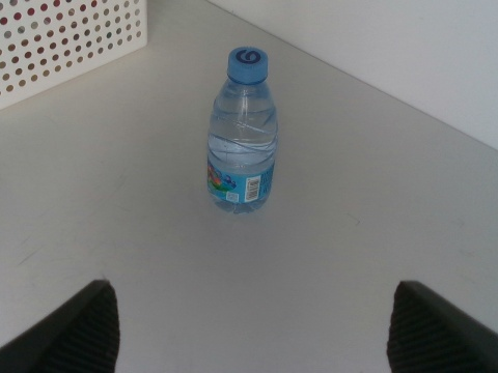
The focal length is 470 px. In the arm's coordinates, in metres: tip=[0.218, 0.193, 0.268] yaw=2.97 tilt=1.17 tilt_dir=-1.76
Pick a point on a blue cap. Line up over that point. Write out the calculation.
Blue cap: pixel (247, 57)
Where the gripper would land: below the picture
Offset right in the picture ~ 0.008 m
Offset up in the picture ~ 0.282 m
Picture right, in the arm's axes = (cos(yaw), sin(yaw)) = (cos(2.97), sin(2.97)) = (-0.985, 0.171)
Picture up, in the arm's axes = (-sin(yaw), cos(yaw)) = (-0.171, -0.985)
Move = offset right * picture right + offset up * picture up = 0.008 * (-0.985, 0.171) + 0.282 * (-0.171, -0.985) = (-0.056, -0.276) m
Goal = tip + move = (0.218, 0.193) + (-0.056, -0.276) = (0.162, -0.083) m
Distance to move = sqrt((-0.056)**2 + (-0.276)**2) = 0.282 m
Lined up to begin with (within 0.02 m)? 0.282 >= 0.02, so no
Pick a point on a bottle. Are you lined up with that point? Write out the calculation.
Bottle: pixel (243, 143)
Where the gripper would land: below the picture
Offset right in the picture ~ 0.010 m
Offset up in the picture ~ 0.254 m
Picture right, in the arm's axes = (cos(yaw), sin(yaw)) = (cos(2.97), sin(2.97)) = (-0.985, 0.171)
Picture up, in the arm's axes = (-sin(yaw), cos(yaw)) = (-0.171, -0.985)
Move = offset right * picture right + offset up * picture up = 0.010 * (-0.985, 0.171) + 0.254 * (-0.171, -0.985) = (-0.053, -0.248) m
Goal = tip + move = (0.218, 0.193) + (-0.053, -0.248) = (0.165, -0.055) m
Distance to move = sqrt((-0.053)**2 + (-0.248)**2) = 0.254 m
Lined up (within 0.02 m)? 0.254 >= 0.02, so no
